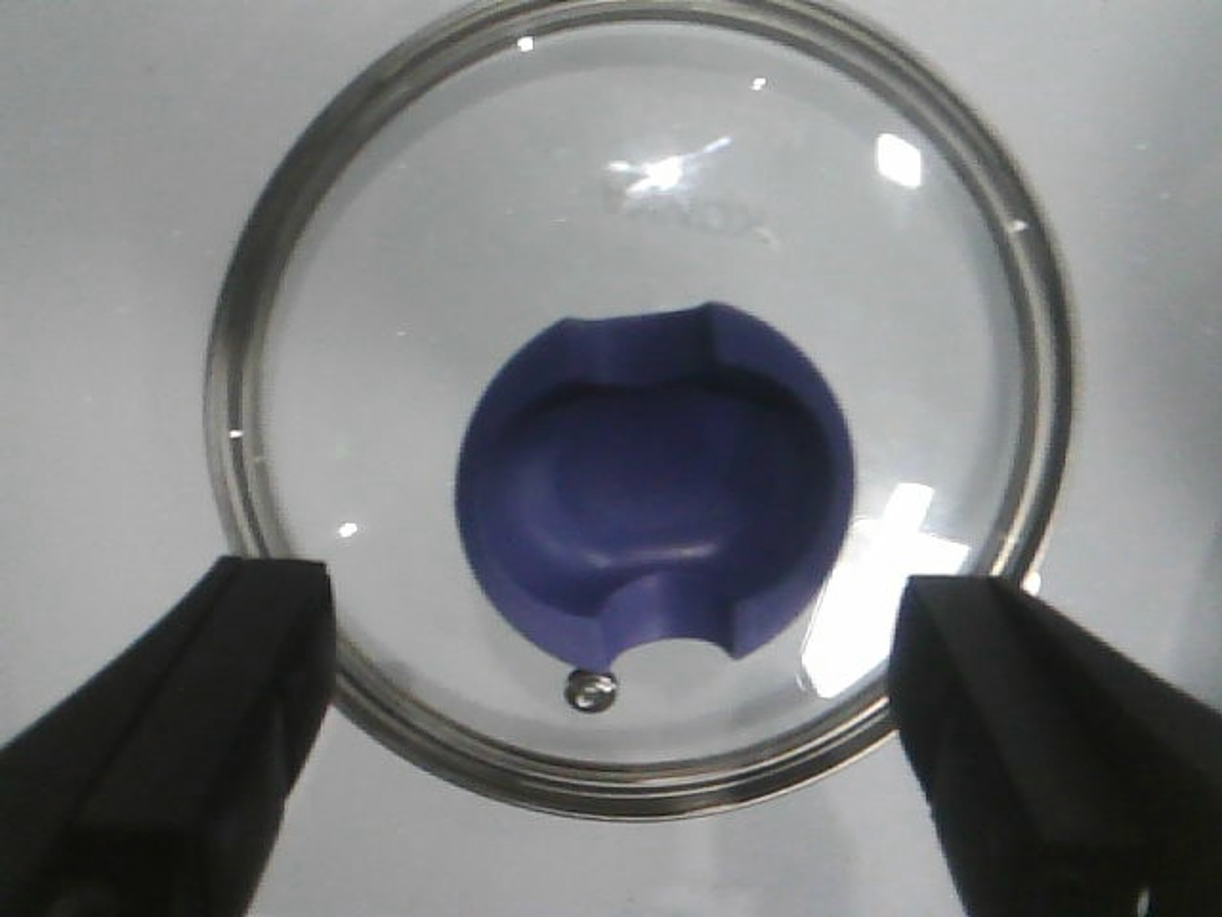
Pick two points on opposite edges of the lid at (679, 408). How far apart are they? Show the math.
Physical span ≈ 17.3 cm
Edges: (209, 408), (1066, 408)
Span in pixels = 1066 - 209 = 857 px
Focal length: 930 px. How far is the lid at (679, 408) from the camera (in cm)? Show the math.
Depth = focal length * physical span / span in pixels = 930 * 17.3 / 857 = 18.8 cm
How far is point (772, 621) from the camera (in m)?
0.146
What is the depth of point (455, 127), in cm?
18.6
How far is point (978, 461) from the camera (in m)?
0.199
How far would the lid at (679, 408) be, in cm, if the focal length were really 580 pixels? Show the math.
Depth = focal length * physical span / span in pixels = 580 * 17.3 / 857 = 11.7 cm
